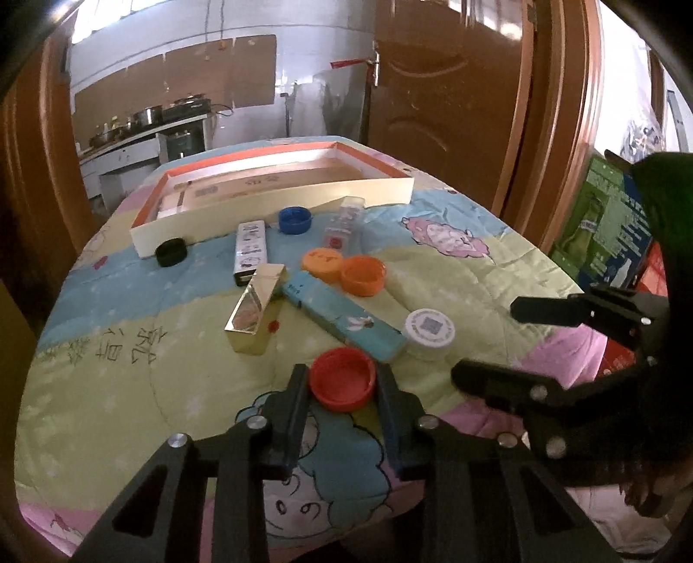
<question>Is the long teal box at (342,318) narrower than 0.9 cm or not? Return a boolean.</question>
<answer>False</answer>
<question>Relative to the shallow cream tray at (275,207), tell me if the white round lid is right or left in the image.</question>
<answer>Right</answer>
<question>Direction check: does moving the white round lid to the shiny gold box at (256,309) mean going left or right in the image?</question>
<answer>Left</answer>
<question>Thinking about the shallow cream tray at (275,207), would the long teal box at (342,318) need to go farther away from the camera or closer to the camera to end up in the same spot?</question>
<answer>Farther</answer>
<question>hey, quick one: if someone slid the red cap at (342,384) over to the shallow cream tray at (275,207), would it be getting closer to the camera or farther from it?</question>
<answer>Farther</answer>
<question>Compared to the shallow cream tray at (275,207), is the shiny gold box at (256,309) down or up on screen?</question>
<answer>Down</answer>
<question>For reaching the shallow cream tray at (275,207), does the white round lid go up or down in the picture?</question>
<answer>Up</answer>
<question>Relative to the long teal box at (342,318), is the shallow cream tray at (275,207) up or down in the image?</question>
<answer>Up</answer>
